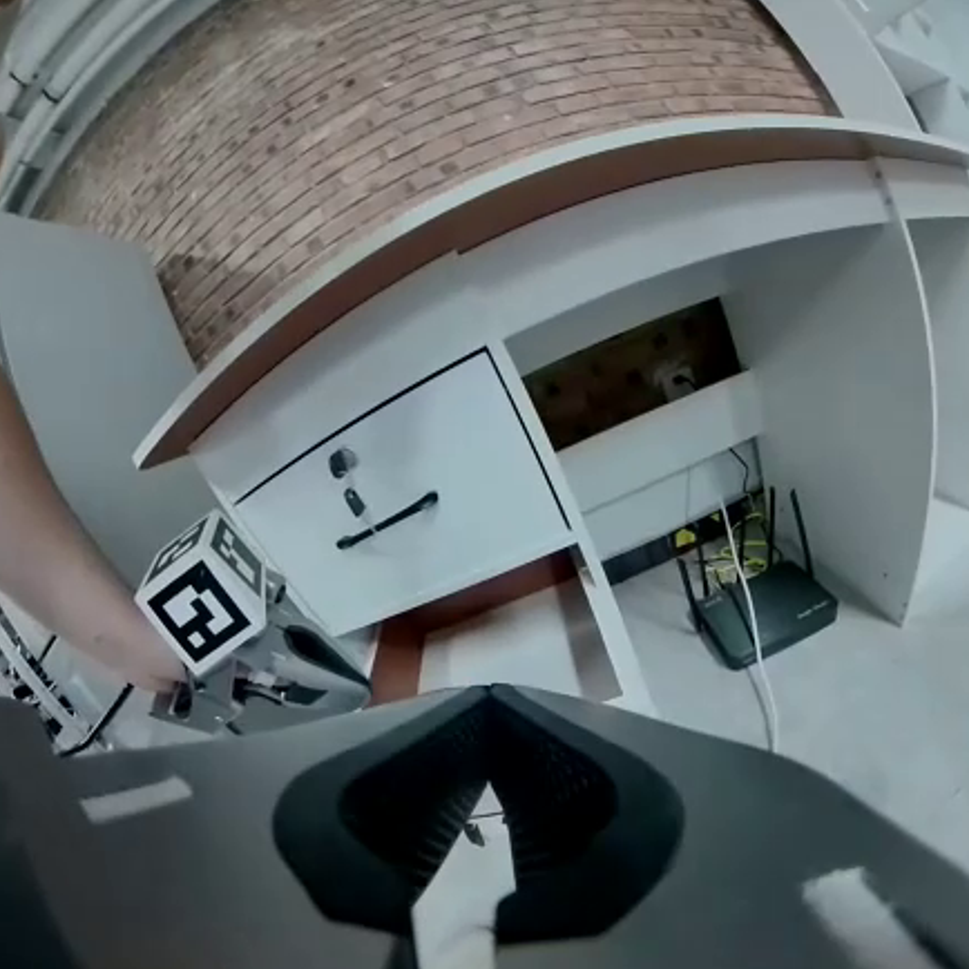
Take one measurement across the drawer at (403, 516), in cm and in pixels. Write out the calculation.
Actual size ~ 18.3 cm
Endpoints: (356, 422), (442, 594)
Apparent size = sqrt((442 - 356)**2 + (594 - 422)**2) = 192 px
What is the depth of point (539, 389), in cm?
75.5
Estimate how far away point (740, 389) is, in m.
0.605
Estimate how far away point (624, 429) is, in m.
0.657
